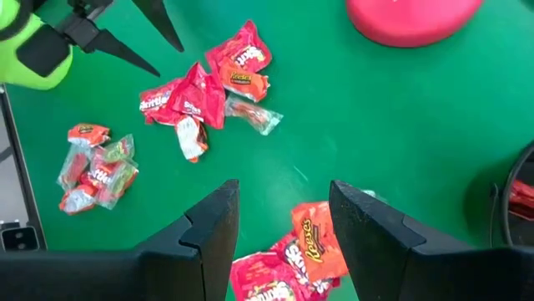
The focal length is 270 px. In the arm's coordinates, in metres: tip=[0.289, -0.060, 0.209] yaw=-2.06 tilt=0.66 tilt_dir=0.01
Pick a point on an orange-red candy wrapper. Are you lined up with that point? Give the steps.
Orange-red candy wrapper: at (310, 213)
Spot straight below the gripper: (341, 204)
Offset right in the image ≈ -0.031 m
Offset up in the image ≈ -0.010 m
Image right, in the arm's axes = (cos(yaw), sin(yaw)) = (cos(-2.06), sin(-2.06)) = (-0.470, -0.883)
Image up, in the arm's axes = (-sin(yaw), cos(yaw)) = (0.883, -0.470)
Move = offset right × image right + offset up × image up = -0.031 × (-0.470, -0.883) + (-0.010) × (0.883, -0.470) = (0.006, 0.032) m
Target = tip + move = (0.289, -0.060) + (0.006, 0.032) = (0.295, -0.028) m
Length of the move = √(0.006² + 0.032²) = 0.033 m
Lined up (within 0.02 m)? 0.033 ≥ 0.02, so no
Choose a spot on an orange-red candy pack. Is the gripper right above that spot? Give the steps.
Orange-red candy pack: at (244, 82)
Spot straight below the gripper: (341, 204)
Offset right in the image ≈ -0.107 m
Offset up in the image ≈ 0.149 m
Image right, in the arm's axes = (cos(yaw), sin(yaw)) = (cos(-2.06), sin(-2.06)) = (-0.470, -0.883)
Image up, in the arm's axes = (-sin(yaw), cos(yaw)) = (0.883, -0.470)
Move = offset right × image right + offset up × image up = -0.107 × (-0.470, -0.883) + 0.149 × (0.883, -0.470) = (0.182, 0.024) m
Target = tip + move = (0.289, -0.060) + (0.182, 0.024) = (0.471, -0.036) m
Length of the move = √(0.182² + 0.024²) = 0.184 m
Lined up (within 0.02 m)? 0.184 ≥ 0.02, so no
